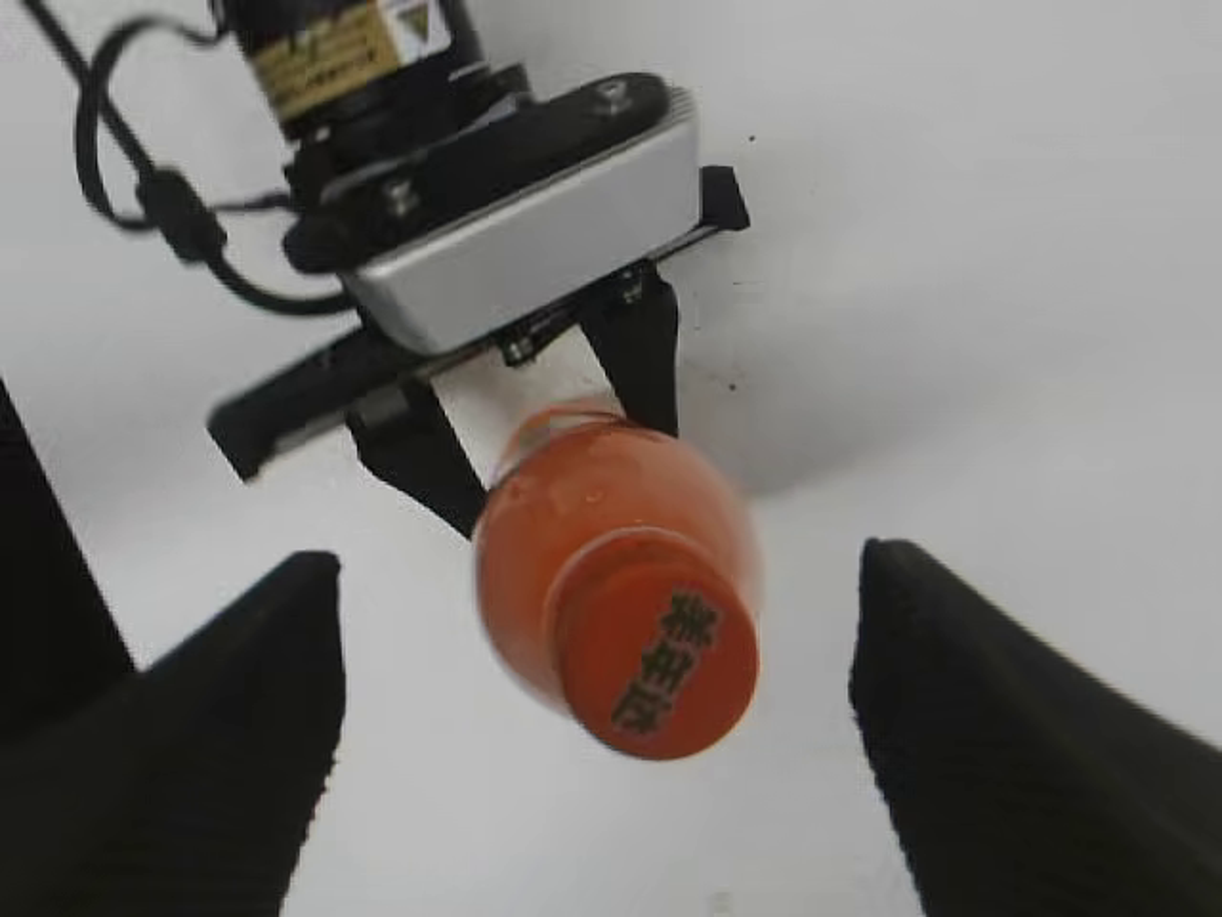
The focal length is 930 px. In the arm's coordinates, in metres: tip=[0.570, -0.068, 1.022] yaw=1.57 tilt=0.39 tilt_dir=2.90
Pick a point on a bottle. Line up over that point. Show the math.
Bottle: pixel (617, 558)
Spot straight below the gripper: (595, 597)
Error right in the image ≈ 0.004 m
Error up in the image ≈ 0.004 m
Image right, in the arm's axes = (cos(yaw), sin(yaw)) = (cos(1.57), sin(1.57)) = (0.001, 1.000)
Image up, in the arm's axes = (-sin(yaw), cos(yaw)) = (-1.000, 0.001)
Move = error right × image right + error up × image up = 0.004 × (0.001, 1.000) + 0.004 × (-1.000, 0.001) = (-0.004, 0.004) m
New position = tip + move = (0.570, -0.068) + (-0.004, 0.004) = (0.566, -0.064) m
Length of the move = √((-0.004)² + 0.004²) = 0.006 m
Lined up before moving (within 0.02 m)? 0.006 < 0.02, so yes
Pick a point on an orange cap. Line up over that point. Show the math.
Orange cap: pixel (655, 635)
Spot straight below the gripper: (595, 597)
Error right in the image ≈ 0.008 m
Error up in the image ≈ -0.006 m
Image right, in the arm's axes = (cos(yaw), sin(yaw)) = (cos(1.57), sin(1.57)) = (0.001, 1.000)
Image up, in the arm's axes = (-sin(yaw), cos(yaw)) = (-1.000, 0.001)
Move = error right × image right + error up × image up = 0.008 × (0.001, 1.000) + (-0.006) × (-1.000, 0.001) = (0.006, 0.008) m
New position = tip + move = (0.570, -0.068) + (0.006, 0.008) = (0.576, -0.060) m
Length of the move = √(0.006² + 0.008²) = 0.010 m
Lined up before moving (within 0.02 m)? 0.010 < 0.02, so yes
